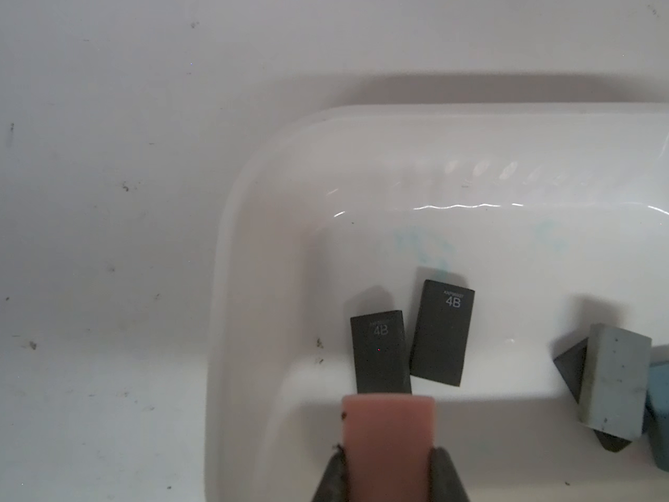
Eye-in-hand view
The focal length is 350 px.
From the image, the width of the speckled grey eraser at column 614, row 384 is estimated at 28 mm.
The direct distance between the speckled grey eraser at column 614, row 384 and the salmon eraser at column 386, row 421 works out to 124 mm.
